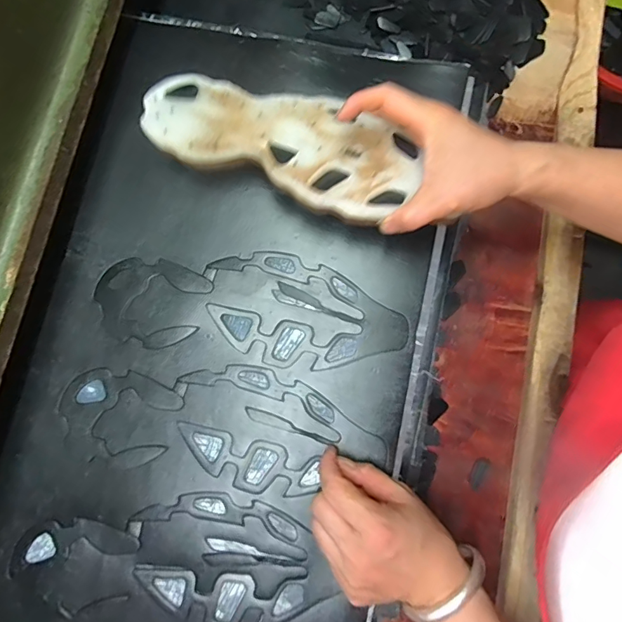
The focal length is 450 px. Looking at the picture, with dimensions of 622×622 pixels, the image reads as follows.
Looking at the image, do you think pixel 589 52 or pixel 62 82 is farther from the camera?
pixel 589 52

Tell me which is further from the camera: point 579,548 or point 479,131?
point 479,131

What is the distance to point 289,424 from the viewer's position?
1.289ft

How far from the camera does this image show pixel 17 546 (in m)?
0.403

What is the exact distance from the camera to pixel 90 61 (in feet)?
1.199

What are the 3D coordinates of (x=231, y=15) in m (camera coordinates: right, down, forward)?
(-0.089, -0.334, 0.467)

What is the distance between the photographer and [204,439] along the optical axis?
1.306ft

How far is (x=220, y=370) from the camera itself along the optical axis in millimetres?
399

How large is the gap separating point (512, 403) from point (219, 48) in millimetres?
442

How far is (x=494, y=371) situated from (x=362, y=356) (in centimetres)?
14.1

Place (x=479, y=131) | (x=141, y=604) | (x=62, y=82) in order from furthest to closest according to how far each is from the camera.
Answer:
1. (x=141, y=604)
2. (x=62, y=82)
3. (x=479, y=131)

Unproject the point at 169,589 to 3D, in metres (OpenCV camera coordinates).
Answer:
(-0.112, 0.216, 0.393)

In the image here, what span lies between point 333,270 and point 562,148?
0.199 meters

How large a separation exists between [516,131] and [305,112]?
0.238 meters

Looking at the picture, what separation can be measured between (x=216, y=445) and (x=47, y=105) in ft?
1.035

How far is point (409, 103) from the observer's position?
11.81 inches

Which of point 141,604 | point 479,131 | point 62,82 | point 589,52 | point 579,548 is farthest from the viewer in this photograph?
point 589,52

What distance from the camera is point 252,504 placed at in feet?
1.290

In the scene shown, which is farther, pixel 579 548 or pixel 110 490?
pixel 110 490

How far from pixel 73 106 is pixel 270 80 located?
17.7 cm

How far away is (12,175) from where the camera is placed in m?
0.346

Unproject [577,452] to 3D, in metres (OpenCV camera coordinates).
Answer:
(0.152, 0.078, 0.270)

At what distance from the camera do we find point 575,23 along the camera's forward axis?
453mm
